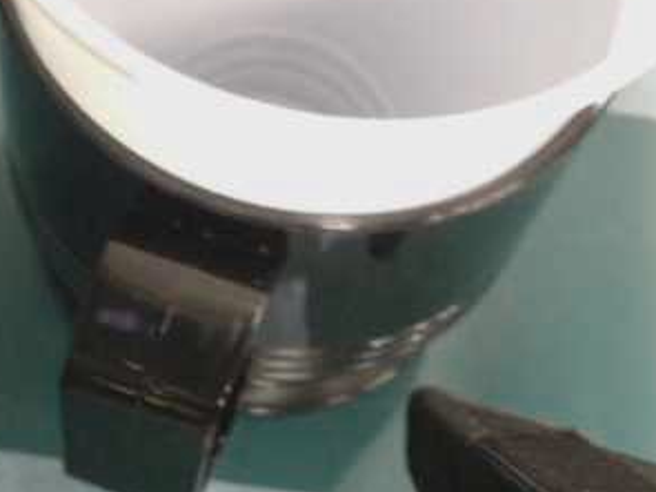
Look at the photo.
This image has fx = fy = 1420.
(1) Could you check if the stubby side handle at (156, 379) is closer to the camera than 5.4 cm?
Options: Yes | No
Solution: No
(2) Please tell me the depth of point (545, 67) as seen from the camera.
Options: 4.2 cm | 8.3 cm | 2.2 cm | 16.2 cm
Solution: 16.2 cm
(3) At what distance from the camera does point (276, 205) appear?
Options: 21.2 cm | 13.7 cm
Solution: 13.7 cm
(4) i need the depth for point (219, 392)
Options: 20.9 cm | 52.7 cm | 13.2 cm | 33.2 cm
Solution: 13.2 cm
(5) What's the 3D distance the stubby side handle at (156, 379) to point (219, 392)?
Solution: 0.6 cm.
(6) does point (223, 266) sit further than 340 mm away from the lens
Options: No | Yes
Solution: No
